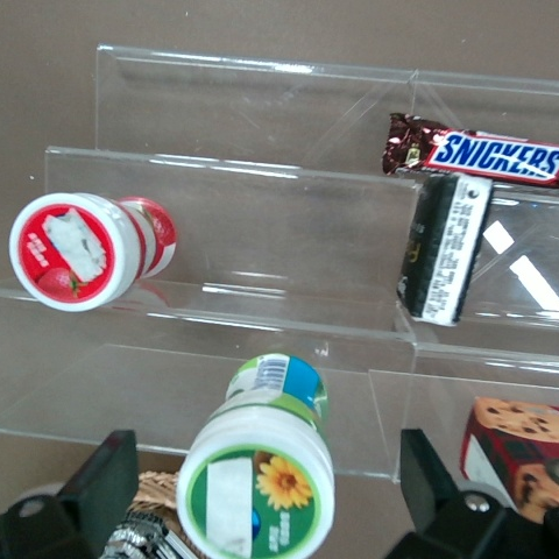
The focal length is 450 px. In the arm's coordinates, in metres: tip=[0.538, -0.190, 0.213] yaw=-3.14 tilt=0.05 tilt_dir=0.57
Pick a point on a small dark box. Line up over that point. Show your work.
Small dark box: pixel (446, 247)
Going straight down, the gripper lands at: (270, 434)
Gap right in the image: about 0.079 m
Gap up in the image: about 0.057 m
Image right, in the arm's axes = (cos(yaw), sin(yaw)) = (cos(-3.14), sin(-3.14)) = (-1.000, -0.002)
Image up, in the arm's axes = (-sin(yaw), cos(yaw)) = (0.002, -1.000)
Move = gap right * image right + gap up * image up = 0.079 * (-1.000, -0.002) + 0.057 * (0.002, -1.000) = (-0.079, -0.057) m
Goal = tip + move = (0.538, -0.190) + (-0.079, -0.057) = (0.459, -0.247) m
Length of the move = sqrt((-0.079)^2 + (-0.057)^2) = 0.097 m
Lined up before moving (within 0.02 m)? 0.097 >= 0.02, so no
